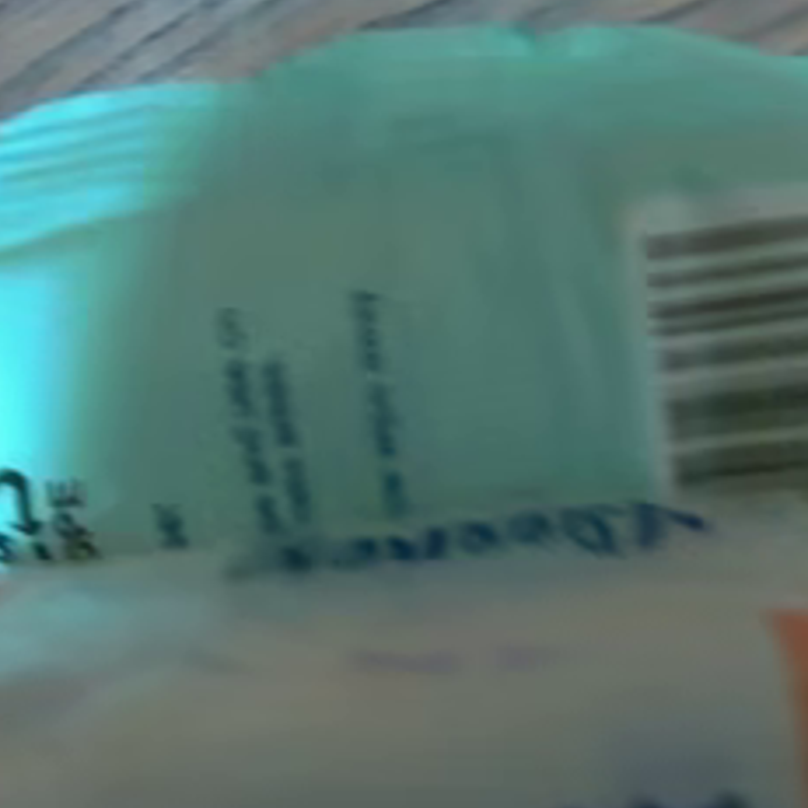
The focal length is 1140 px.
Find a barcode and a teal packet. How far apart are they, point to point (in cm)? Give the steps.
Barcode: at (764, 271), depth ~ 6.8 cm
Teal packet: at (470, 271), depth ~ 6.7 cm
Gap in the image plane ~ 1.7 cm
Depth gap = 6.8 - 6.7 = 0.1 cm
Distance = sqrt(gap in the image plane**2 + depth gap**2) = sqrt(1.7**2 + 0.1**2) = 1.7 cm
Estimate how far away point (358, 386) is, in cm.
6.6
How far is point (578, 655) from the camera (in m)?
0.06
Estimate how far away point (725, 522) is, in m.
0.07
